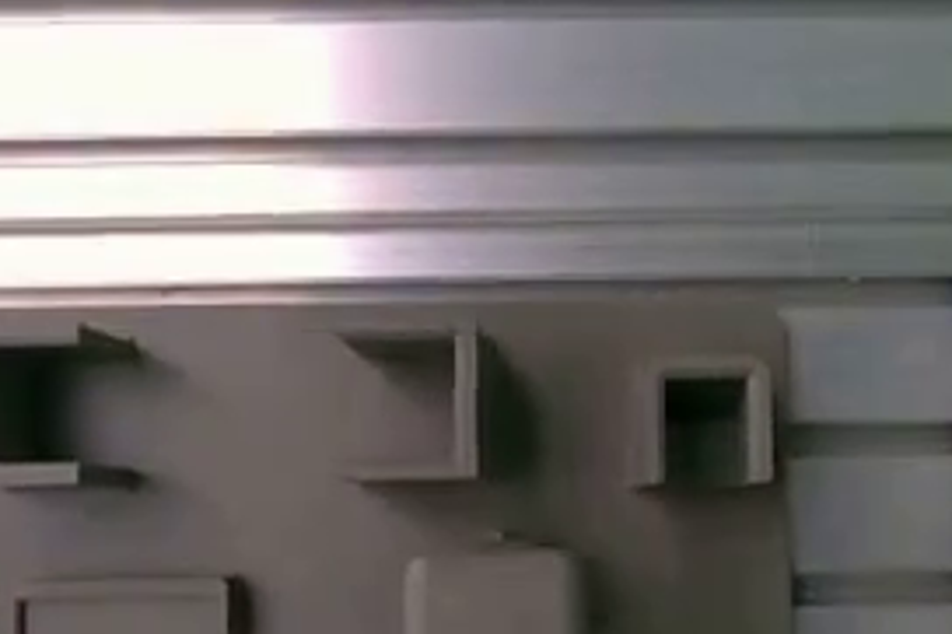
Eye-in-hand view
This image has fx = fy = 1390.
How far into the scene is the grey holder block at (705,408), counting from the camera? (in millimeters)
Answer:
approximately 347 mm
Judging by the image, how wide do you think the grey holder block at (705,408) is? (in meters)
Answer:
approximately 0.031 m
